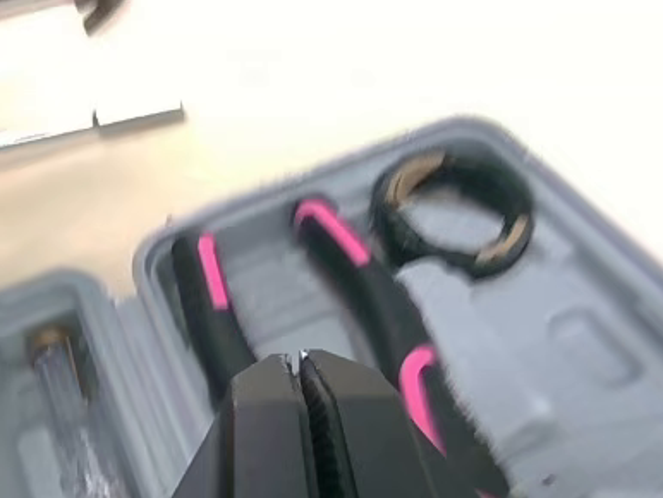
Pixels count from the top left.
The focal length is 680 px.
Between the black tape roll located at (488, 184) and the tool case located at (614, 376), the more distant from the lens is the black tape roll.
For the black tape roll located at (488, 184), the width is 4.6 centimeters.
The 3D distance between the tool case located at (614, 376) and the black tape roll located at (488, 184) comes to 6.9 centimeters.
